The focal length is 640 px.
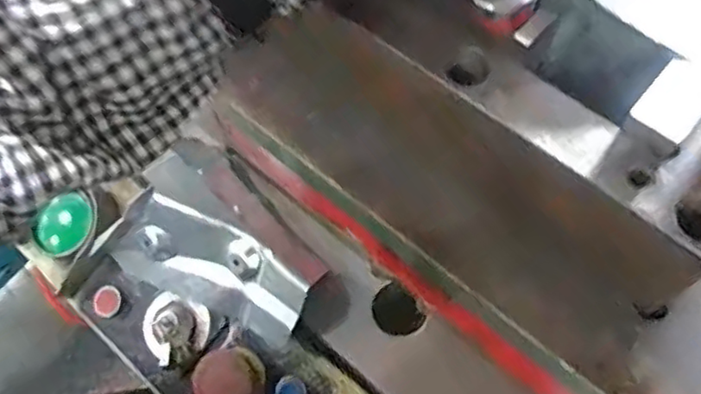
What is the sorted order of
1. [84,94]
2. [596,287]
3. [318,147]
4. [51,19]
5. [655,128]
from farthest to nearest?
[318,147], [596,287], [655,128], [84,94], [51,19]

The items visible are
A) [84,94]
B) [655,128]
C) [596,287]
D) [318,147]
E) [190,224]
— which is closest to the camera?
[84,94]

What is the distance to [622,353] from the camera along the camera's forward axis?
16.60 inches

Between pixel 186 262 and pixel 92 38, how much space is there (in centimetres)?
33.6

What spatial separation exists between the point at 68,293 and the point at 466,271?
40.6 cm

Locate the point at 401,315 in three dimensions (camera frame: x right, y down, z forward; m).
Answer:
(0.046, 0.107, 0.576)

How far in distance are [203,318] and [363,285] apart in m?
0.157

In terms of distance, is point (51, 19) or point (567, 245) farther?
point (567, 245)

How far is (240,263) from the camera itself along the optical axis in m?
0.576

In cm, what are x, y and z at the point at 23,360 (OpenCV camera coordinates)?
(-80.5, 40.3, 157.0)

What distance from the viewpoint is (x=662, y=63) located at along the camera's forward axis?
380 mm

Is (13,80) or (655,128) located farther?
(655,128)

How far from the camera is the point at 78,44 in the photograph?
0.932 ft

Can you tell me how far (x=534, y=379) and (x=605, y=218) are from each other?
14.1cm

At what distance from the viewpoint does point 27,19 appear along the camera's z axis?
0.272 meters

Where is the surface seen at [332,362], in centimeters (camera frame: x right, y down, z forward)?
(-1.6, 14.9, 57.5)

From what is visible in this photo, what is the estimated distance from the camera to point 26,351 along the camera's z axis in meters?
1.576

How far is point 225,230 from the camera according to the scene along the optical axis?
561mm

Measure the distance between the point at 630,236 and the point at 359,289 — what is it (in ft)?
0.803

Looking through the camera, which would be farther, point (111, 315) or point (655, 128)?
point (111, 315)

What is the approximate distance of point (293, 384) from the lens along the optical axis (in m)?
0.576

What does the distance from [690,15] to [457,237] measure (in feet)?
0.663

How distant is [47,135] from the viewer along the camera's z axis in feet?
0.987
